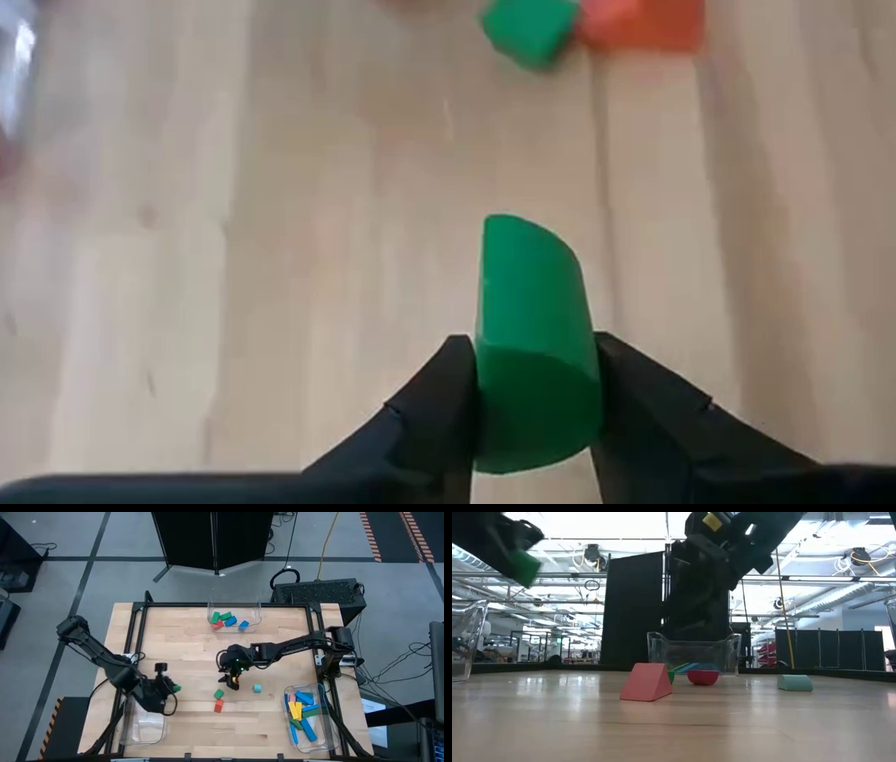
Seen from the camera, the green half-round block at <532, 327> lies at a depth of 0.09 meters.
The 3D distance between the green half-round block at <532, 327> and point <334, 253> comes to 0.20 meters.
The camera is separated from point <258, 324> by 0.27 meters.
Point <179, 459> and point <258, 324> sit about 0.07 meters from each other.
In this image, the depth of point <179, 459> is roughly 0.26 meters.
